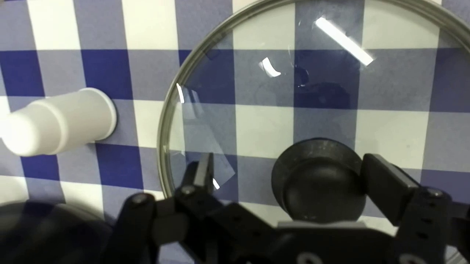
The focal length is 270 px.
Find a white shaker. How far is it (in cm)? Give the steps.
Pixel: (62, 123)
Opposite edges: (50, 97), (65, 150)
Span in pixels = sqrt((65 - 50)^2 + (150 - 97)^2) = 55 px
True span: about 4.0 cm
Distance from the camera = focal length * true span / span in pixels = 270 * 4.0 / 55 = 19.6 cm
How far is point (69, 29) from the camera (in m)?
0.226
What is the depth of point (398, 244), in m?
0.077
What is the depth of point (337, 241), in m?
0.089
